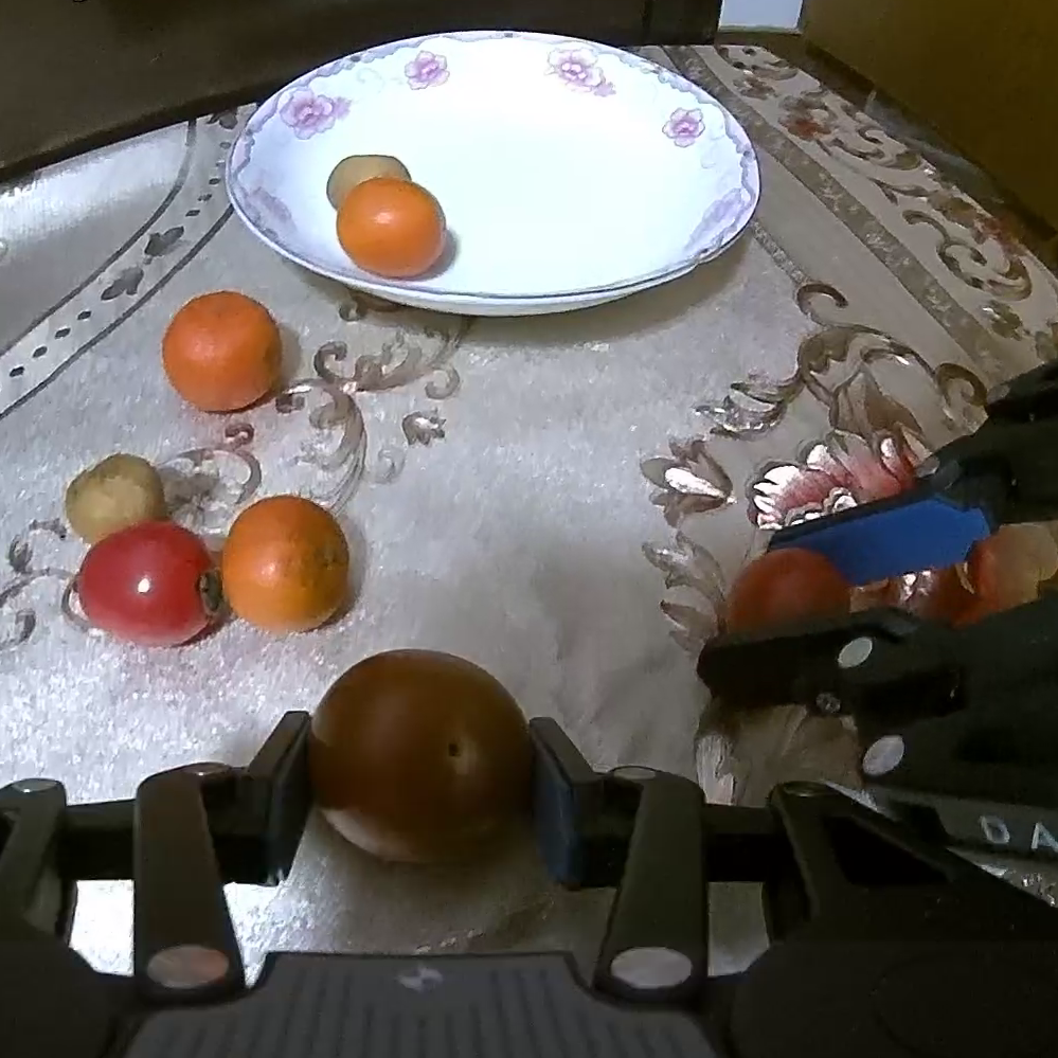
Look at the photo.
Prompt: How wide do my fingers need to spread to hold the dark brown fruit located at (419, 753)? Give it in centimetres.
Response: About 3.7 centimetres

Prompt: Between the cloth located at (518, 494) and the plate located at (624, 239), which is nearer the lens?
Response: The cloth

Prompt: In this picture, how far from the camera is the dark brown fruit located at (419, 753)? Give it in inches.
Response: About 4.8 inches

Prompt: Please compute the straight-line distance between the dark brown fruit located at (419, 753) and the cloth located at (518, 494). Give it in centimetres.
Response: About 9.8 centimetres

